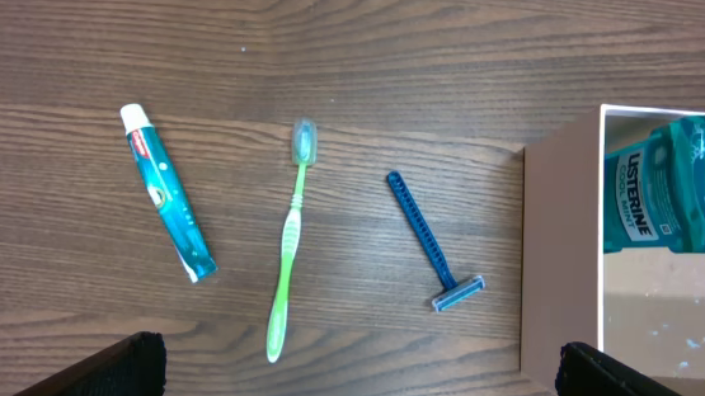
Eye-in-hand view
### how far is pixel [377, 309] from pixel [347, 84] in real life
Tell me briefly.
roughly 18.5 centimeters

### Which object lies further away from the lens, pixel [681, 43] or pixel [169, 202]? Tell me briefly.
Pixel [681, 43].

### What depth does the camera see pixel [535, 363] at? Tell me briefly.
About 29.6 centimeters.

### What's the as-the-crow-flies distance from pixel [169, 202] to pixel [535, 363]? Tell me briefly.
Roughly 29.5 centimeters in a straight line.

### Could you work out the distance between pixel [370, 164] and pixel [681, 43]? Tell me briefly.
They're about 30.3 centimeters apart.

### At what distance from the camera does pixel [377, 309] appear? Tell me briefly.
Pixel [377, 309] sits about 32.2 centimeters away.

